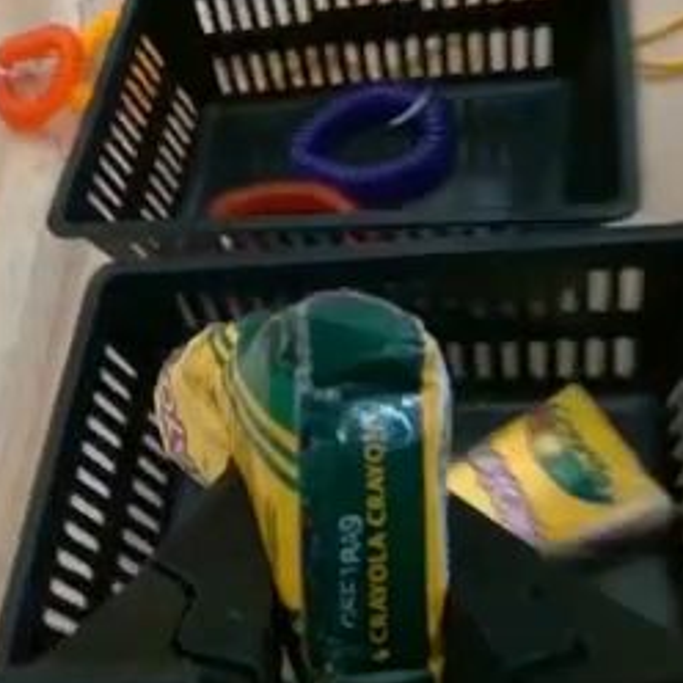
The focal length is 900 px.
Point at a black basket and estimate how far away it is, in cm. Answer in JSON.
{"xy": [486, 12], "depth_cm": 28.7}
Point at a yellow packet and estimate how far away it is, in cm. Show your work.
Pixel: (552, 477)
Edge pixels: (507, 425), (596, 541)
Span in pixels = √((596 − 507)² + (541 − 425)²) = 146 px
Real span ≈ 3.2 cm
Distance = focal length × real span ÷ span in pixels = 900 × 3.2 ÷ 146 = 19.7 cm
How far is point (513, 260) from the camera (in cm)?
20.7
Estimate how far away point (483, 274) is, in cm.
21.2
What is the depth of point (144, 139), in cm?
29.8
